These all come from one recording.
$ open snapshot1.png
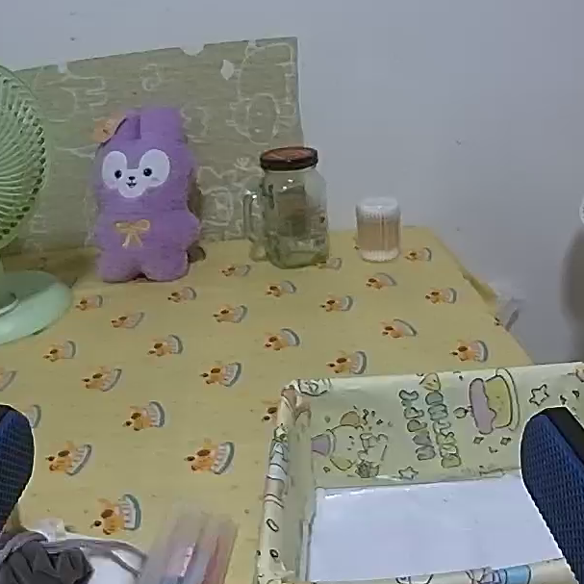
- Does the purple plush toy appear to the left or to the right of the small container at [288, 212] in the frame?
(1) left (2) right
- 1
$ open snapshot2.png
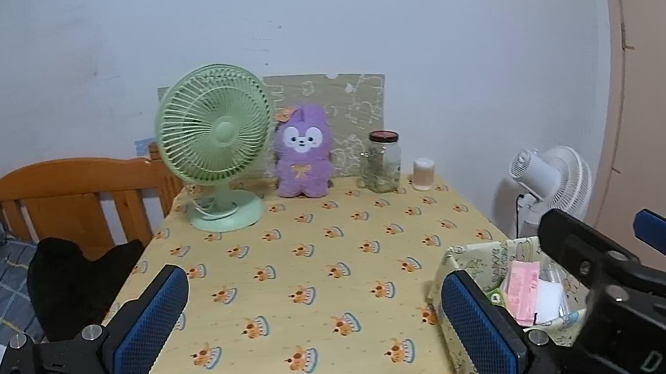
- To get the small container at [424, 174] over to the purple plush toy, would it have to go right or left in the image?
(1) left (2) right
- 1
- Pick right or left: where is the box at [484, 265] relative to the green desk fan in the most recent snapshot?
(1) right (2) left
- 1
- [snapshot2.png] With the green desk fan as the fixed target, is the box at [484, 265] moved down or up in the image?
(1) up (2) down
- 1
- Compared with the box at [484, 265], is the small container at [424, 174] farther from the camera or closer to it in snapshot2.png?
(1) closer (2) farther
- 2
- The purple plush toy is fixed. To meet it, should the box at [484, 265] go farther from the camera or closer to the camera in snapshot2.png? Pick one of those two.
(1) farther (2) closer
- 1
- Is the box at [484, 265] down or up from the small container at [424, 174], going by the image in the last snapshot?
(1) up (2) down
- 2
